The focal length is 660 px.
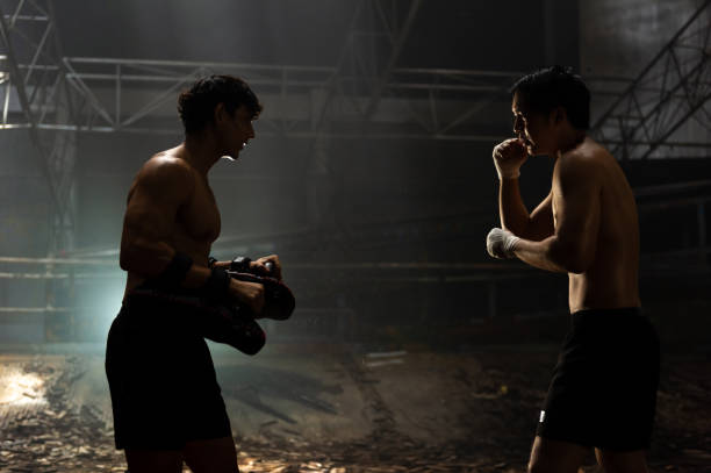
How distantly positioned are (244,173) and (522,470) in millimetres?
9756

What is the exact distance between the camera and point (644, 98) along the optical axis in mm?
14664

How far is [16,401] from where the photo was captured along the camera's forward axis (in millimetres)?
7324

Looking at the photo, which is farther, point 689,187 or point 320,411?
point 689,187

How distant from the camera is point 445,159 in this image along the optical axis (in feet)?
46.8

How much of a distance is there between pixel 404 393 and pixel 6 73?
7389mm

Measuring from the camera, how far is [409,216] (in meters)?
12.8

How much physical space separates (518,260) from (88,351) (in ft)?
22.5

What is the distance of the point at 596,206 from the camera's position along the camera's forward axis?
2.40 m

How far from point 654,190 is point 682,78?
198 centimetres

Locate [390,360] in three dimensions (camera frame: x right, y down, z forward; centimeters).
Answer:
(47, 166, 888)

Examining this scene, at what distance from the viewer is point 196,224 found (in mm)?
2602

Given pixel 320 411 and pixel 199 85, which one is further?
pixel 320 411

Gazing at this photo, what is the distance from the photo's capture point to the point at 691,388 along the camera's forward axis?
7855 mm

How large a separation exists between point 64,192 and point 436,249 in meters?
7.13

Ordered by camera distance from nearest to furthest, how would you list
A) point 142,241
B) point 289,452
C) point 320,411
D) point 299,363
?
point 142,241, point 289,452, point 320,411, point 299,363

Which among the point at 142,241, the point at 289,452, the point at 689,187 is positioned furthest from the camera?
the point at 689,187

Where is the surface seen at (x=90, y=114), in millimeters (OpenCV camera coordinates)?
(-4354, -2001, 10898)

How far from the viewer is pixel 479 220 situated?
12.3 metres

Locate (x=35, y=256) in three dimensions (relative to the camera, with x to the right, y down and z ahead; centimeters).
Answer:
(-639, 39, 1327)

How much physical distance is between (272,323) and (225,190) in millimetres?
4337

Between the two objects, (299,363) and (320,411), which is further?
(299,363)

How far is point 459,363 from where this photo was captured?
28.7 ft
